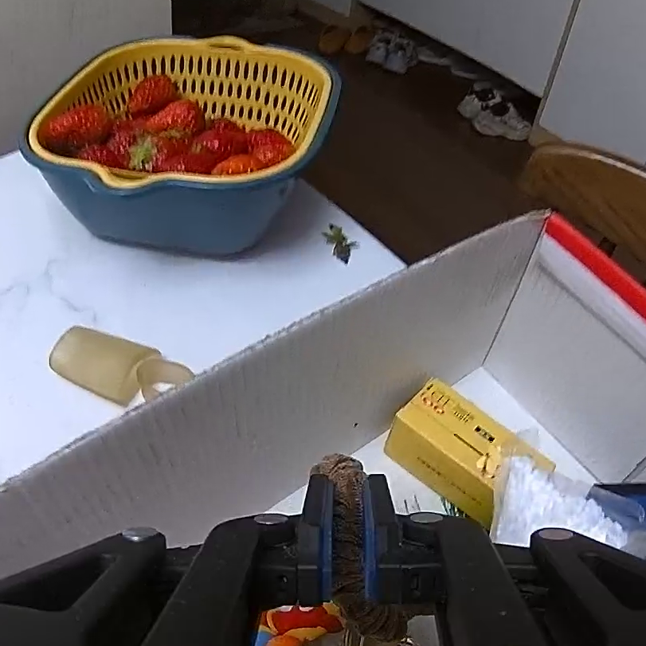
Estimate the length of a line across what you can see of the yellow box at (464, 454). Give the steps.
Physical size ≈ 4.1 cm
Edge pixels: (437, 492), (491, 419)
Apparent size = √((491 − 437)² + (492 − 419)²) = 91 px
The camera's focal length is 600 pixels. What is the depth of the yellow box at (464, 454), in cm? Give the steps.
Depth = focal length × physical size / apparent size = 600 × 4.1 / 91 = 27.0 cm
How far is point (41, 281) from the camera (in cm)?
32.5
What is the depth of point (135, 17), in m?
1.010
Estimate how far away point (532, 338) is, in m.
0.282
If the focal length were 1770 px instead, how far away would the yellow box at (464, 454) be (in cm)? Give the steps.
Depth = focal length × physical size / apparent size = 1770 × 4.1 / 91 = 79.7 cm
